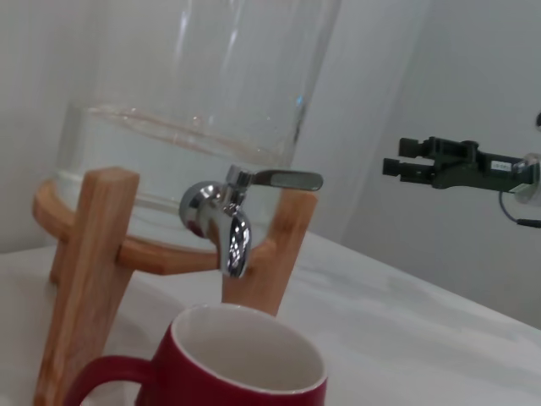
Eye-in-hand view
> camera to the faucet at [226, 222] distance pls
~26.7 centimeters
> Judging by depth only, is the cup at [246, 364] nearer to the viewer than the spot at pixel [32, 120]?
yes
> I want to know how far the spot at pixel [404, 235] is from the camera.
~136.8 centimeters
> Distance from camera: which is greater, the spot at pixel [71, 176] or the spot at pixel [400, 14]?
the spot at pixel [400, 14]
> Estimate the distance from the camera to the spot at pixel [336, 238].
~139.7 centimeters
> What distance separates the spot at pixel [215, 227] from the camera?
~26.9 centimeters
